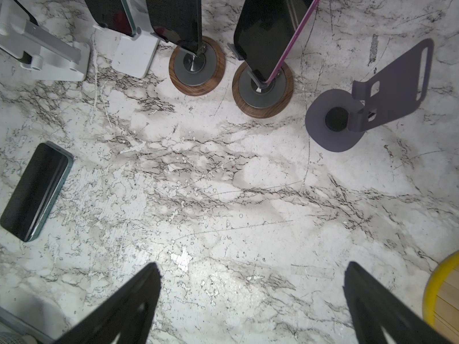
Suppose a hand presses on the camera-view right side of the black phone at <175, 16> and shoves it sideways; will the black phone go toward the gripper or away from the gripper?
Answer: away from the gripper
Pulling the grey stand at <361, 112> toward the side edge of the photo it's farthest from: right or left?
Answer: left
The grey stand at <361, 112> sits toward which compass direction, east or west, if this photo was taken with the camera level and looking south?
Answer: west
